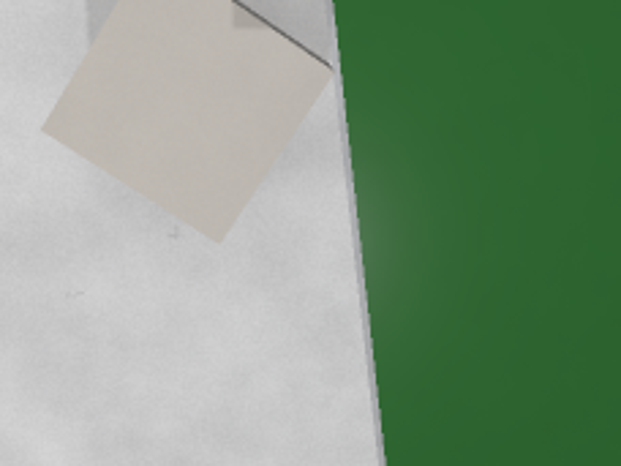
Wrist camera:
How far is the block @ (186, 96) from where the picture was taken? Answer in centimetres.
Looks like 16.8 centimetres.
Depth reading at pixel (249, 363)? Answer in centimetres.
Close to 22.6 centimetres.
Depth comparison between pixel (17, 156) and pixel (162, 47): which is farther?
Pixel (17, 156), by depth.
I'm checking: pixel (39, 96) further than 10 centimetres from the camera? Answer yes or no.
Yes.
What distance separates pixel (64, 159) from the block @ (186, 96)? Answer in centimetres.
roughly 5.9 centimetres
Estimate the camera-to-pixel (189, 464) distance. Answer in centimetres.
The camera is 23.2 centimetres from pixel (189, 464).
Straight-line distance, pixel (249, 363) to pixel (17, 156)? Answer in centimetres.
Just about 7.9 centimetres.
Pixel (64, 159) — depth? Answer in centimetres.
That's 21.2 centimetres.
